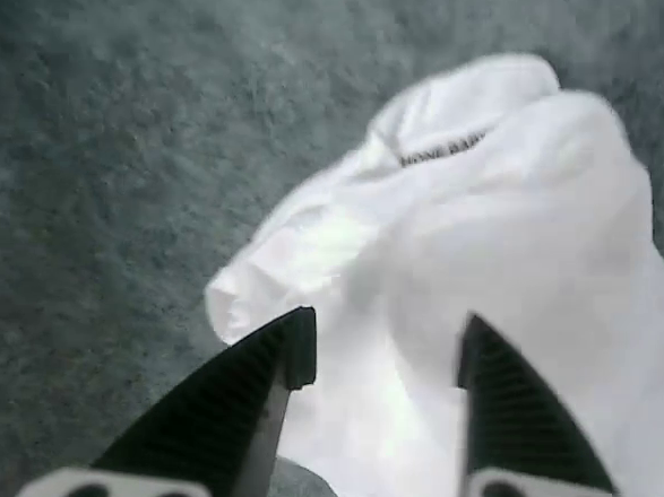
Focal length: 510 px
Need depth of the small neck label at 443,149 from the camera.
=> about 142 millimeters
Checking: how far is the point at 214,441 from the small neck label at 443,149?
=> about 96 millimeters
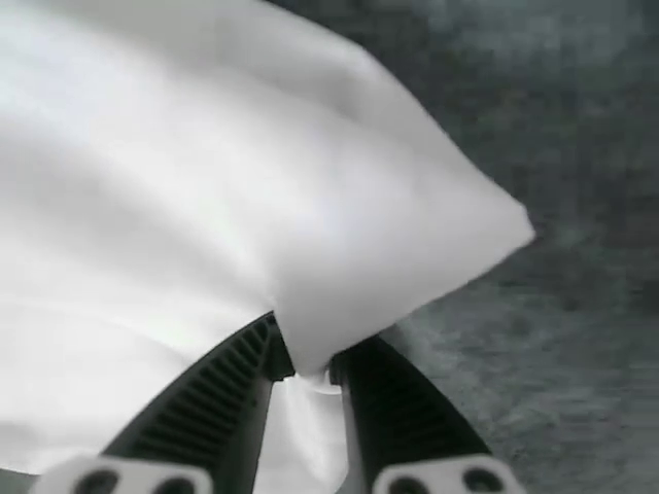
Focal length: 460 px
Need depth of the white shirt at 207,185 from the camera.
=> about 110 millimeters
Checking: how far is the point at 78,237 from the white shirt at 207,185?
=> about 39 millimeters
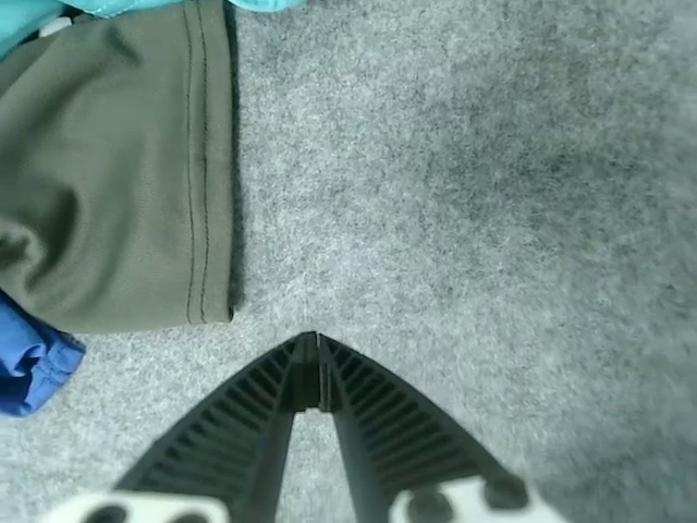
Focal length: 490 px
Need depth of the blue shirt at 27,365 from the camera.
=> about 243 millimeters
Checking: how far is the point at 474,16 from the olive shirt at 110,175?
=> about 171 millimeters
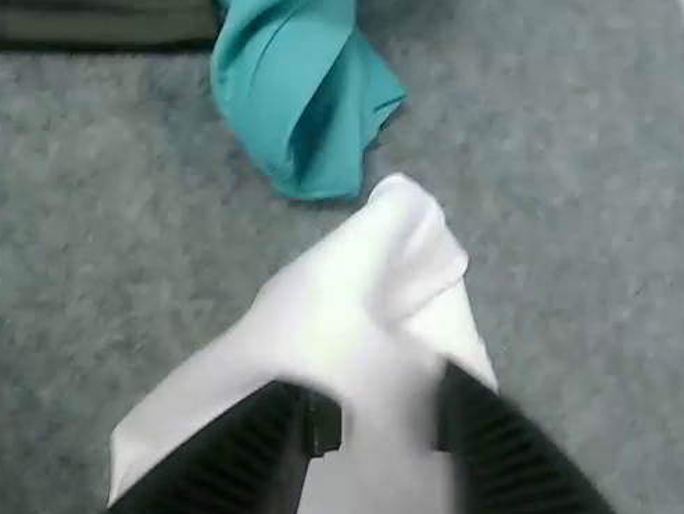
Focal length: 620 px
Need depth of the teal shirt at 298,85 from the camera.
=> about 217 millimeters
Checking: how far is the teal shirt at 298,85 from the point at 218,61?
=> about 28 millimeters
